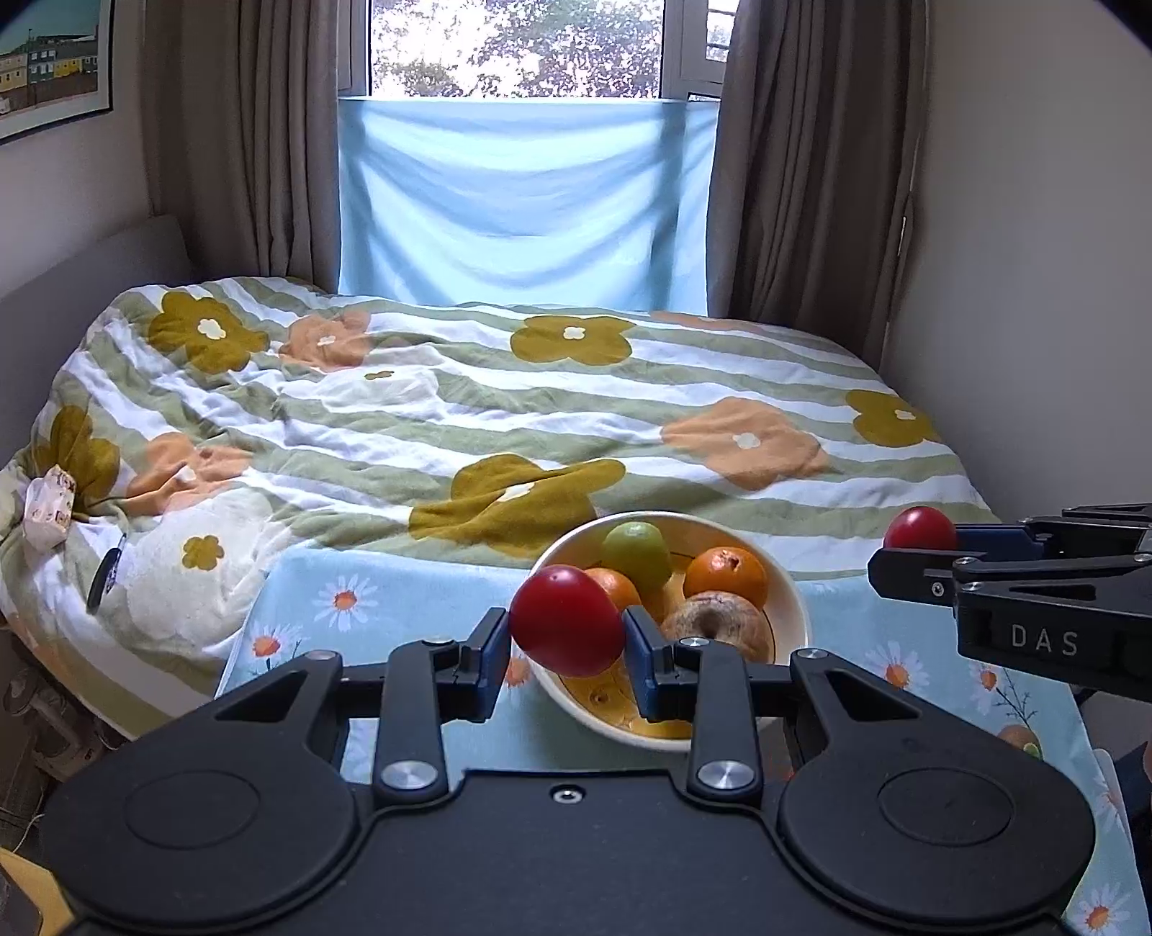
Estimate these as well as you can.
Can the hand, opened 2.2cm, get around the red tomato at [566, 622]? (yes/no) No.
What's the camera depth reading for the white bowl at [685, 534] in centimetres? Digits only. 42.4
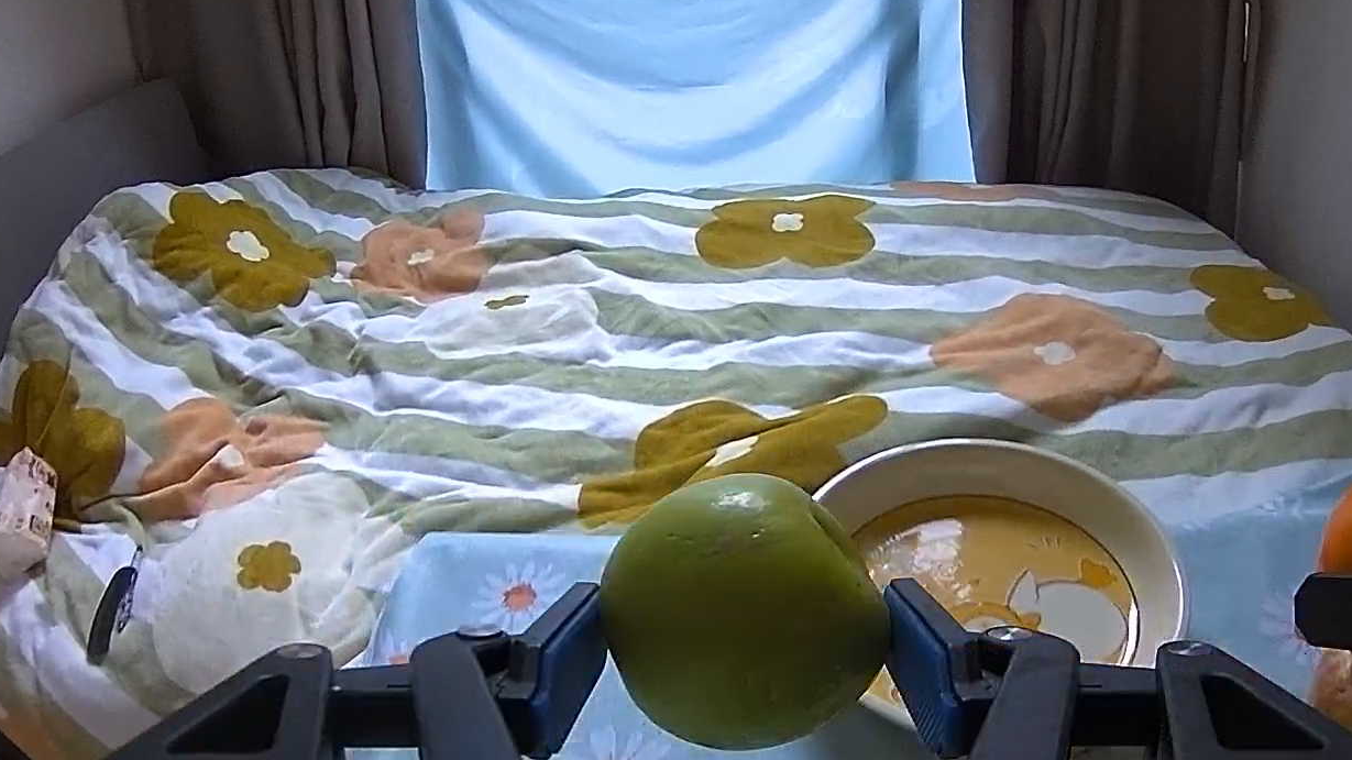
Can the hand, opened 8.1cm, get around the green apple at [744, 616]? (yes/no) Yes.
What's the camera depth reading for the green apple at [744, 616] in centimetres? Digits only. 12.8
